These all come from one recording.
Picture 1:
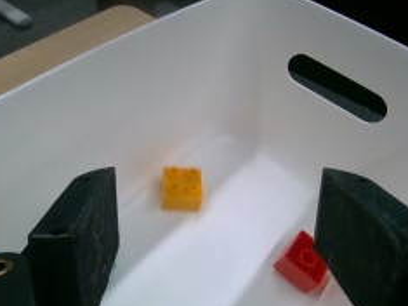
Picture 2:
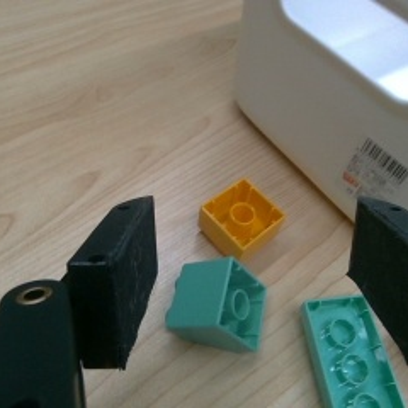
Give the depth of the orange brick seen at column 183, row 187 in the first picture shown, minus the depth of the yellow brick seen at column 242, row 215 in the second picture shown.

11.4cm

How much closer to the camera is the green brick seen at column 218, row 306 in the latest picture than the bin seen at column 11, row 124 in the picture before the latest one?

2.8cm

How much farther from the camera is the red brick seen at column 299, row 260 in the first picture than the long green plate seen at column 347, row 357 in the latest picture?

10.7cm

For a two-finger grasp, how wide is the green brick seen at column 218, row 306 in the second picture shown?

4.2cm

